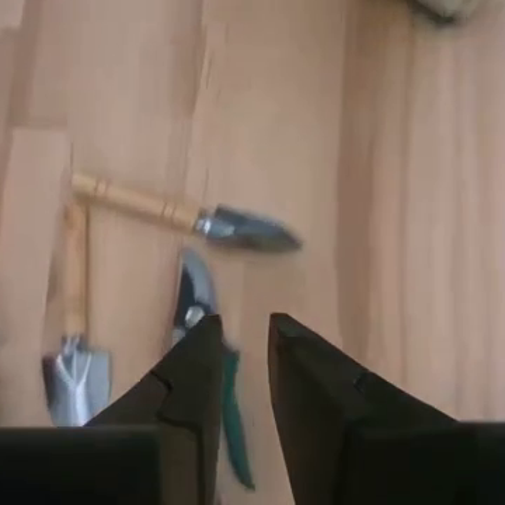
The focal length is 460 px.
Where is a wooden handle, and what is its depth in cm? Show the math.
Position in the image: (171, 212)
Endpoints: (72, 184), (195, 220)
Apparent size = sqrt((195 - 72)^2 + (220 - 184)^2) = 128 px
Physical size: about 8.9 cm
Distance from the camera = focal length * physical size / apparent size = 460 * 8.9 / 128 = 32.0 cm
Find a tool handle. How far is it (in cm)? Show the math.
Position in the image: (75, 211)
Endpoints: (74, 334), (77, 202)
Apparent size = sqrt((77 - 74)^2 + (334 - 202)^2) = 132 px
Physical size: about 9.2 cm
Distance from the camera = focal length * physical size / apparent size = 460 * 9.2 / 132 = 32.1 cm
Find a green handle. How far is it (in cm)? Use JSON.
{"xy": [233, 429], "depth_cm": 30.9}
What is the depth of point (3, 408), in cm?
31.6
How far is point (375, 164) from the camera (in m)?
0.34
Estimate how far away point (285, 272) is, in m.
0.33
